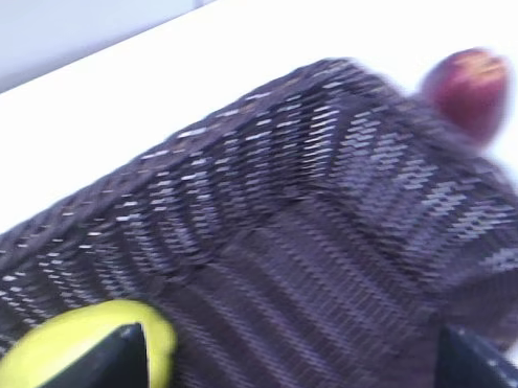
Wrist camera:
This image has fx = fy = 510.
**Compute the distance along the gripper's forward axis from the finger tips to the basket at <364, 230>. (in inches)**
Still 10.1 in.

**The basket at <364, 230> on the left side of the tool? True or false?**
false

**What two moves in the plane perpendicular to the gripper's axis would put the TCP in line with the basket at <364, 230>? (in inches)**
It's 2.2 in right and 2.5 in down.

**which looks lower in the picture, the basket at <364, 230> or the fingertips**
In the picture, the fingertips appear lower than the basket at <364, 230>.

